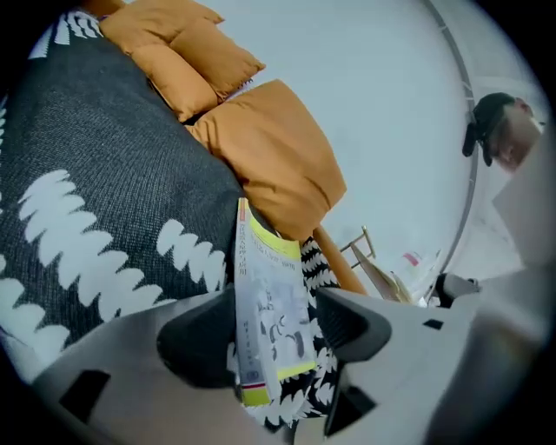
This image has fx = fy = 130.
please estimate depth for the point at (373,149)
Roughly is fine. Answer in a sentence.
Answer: Relative to the camera, the point at (373,149) sits at a depth of 549 millimeters.
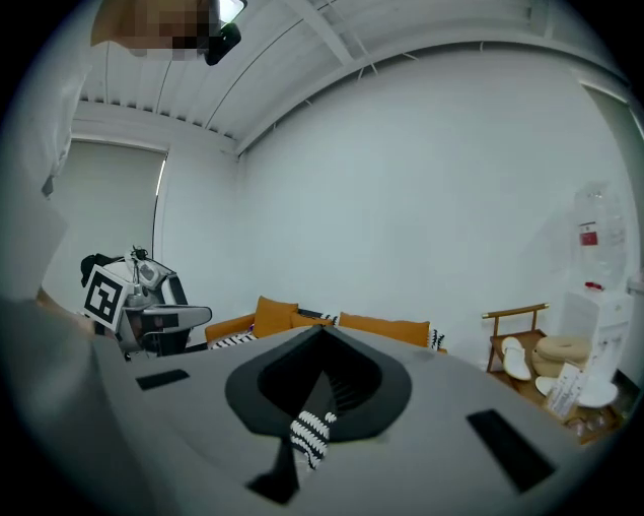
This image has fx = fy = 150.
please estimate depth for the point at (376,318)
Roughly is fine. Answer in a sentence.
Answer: Relative to the camera, the point at (376,318) sits at a depth of 935 millimeters.
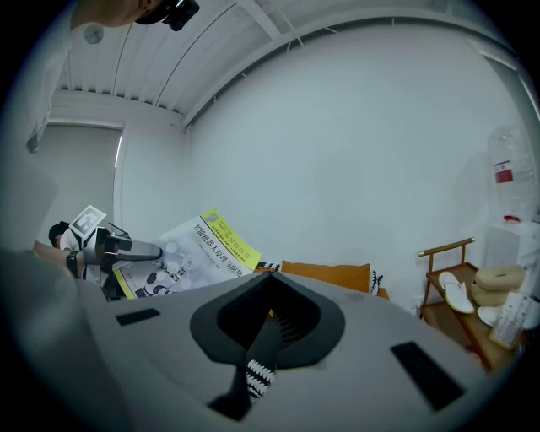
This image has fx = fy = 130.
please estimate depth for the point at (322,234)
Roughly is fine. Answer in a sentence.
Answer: Relative to the camera, the point at (322,234) sits at a depth of 781 millimeters.
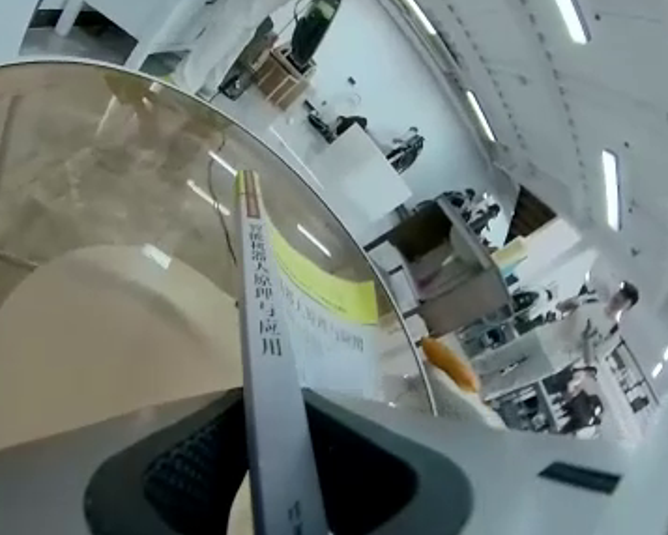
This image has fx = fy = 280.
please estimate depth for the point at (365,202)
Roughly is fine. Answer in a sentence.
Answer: Relative to the camera, the point at (365,202) sits at a depth of 3435 millimeters.
